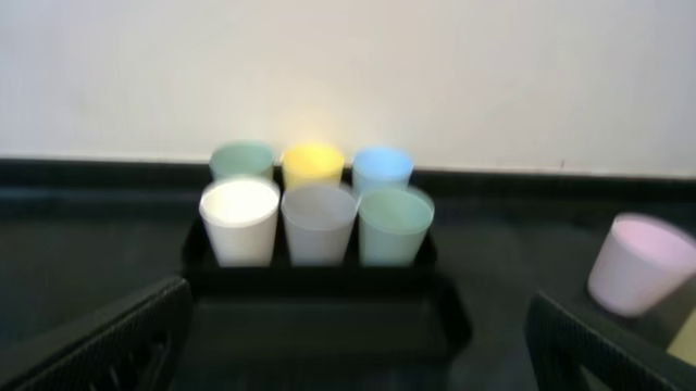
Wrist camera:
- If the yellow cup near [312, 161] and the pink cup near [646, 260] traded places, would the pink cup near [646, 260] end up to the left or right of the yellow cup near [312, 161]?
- left
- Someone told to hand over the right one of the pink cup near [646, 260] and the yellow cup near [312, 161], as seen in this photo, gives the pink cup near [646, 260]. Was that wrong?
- no
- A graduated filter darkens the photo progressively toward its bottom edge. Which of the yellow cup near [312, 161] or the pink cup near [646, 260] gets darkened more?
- the pink cup
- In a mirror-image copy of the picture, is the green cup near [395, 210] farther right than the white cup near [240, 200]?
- no
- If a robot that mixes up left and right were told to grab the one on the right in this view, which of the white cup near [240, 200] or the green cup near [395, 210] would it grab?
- the white cup
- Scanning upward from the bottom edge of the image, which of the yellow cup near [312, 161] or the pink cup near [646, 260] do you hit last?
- the yellow cup
